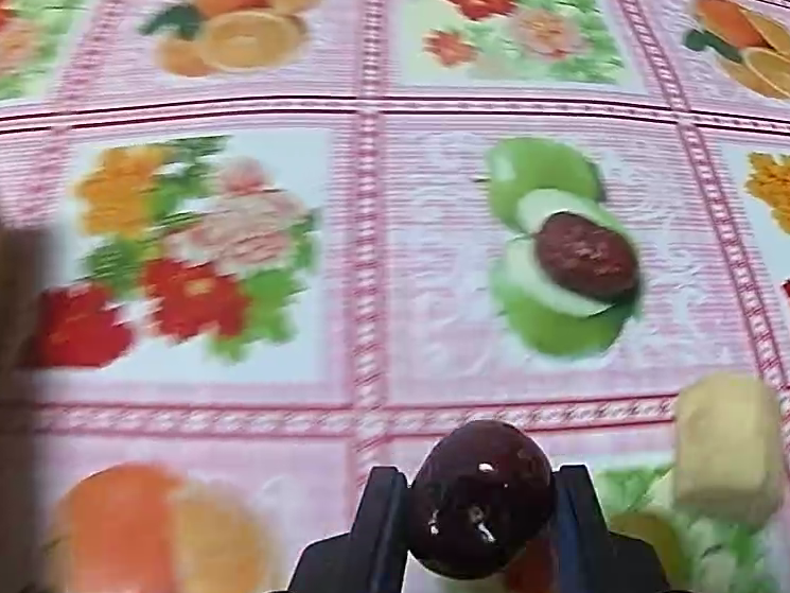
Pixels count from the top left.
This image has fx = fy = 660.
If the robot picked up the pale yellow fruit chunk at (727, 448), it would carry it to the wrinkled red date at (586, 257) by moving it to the left in the frame.
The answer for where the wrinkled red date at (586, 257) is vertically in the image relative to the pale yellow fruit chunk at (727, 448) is up.
